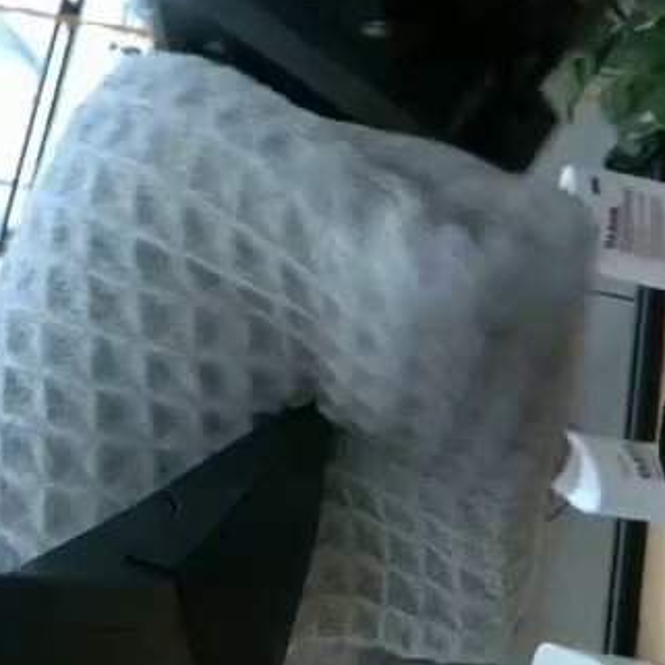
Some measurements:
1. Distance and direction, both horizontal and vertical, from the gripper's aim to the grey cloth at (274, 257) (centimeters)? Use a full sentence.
The end effector points straight at the grey cloth at (274, 257) after shifting 3.0 cm to the left and 3.0 cm up.
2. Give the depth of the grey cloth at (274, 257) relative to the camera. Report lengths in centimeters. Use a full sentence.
In this image, the depth of the grey cloth at (274, 257) is roughly 9.1 cm.
